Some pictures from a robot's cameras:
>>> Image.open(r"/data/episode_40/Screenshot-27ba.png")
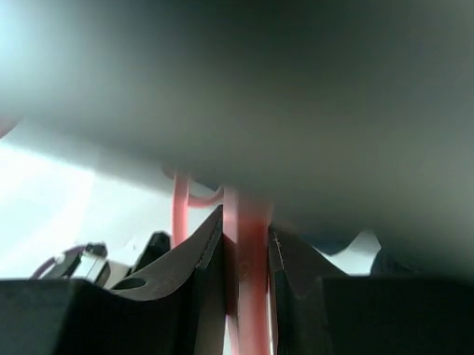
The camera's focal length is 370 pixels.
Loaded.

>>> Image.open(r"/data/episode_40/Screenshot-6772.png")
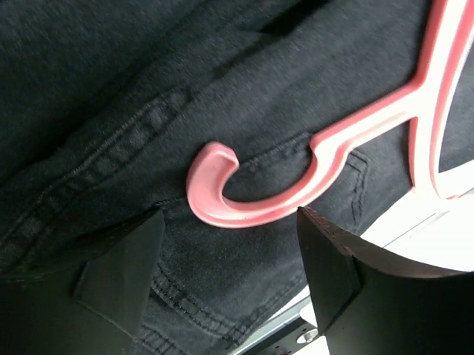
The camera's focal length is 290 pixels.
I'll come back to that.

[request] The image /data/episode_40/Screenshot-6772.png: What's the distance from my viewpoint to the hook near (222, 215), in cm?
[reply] 13.3 cm
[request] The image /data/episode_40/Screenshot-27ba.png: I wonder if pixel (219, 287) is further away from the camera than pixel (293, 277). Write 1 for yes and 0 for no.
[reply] 1
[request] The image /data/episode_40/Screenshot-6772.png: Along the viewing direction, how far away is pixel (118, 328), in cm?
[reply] 9.8 cm
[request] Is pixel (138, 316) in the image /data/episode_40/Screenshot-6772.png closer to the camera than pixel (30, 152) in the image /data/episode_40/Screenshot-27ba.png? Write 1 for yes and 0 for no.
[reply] 1
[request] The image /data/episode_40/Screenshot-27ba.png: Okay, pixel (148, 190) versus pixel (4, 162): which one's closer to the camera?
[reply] Pixel (4, 162)
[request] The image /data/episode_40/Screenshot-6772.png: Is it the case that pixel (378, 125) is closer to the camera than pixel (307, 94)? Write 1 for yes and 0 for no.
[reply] 0
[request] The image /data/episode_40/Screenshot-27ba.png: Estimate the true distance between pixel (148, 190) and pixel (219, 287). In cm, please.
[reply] 72.4 cm
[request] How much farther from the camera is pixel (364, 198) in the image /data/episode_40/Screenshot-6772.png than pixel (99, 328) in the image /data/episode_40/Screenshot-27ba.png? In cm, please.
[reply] 14.4 cm
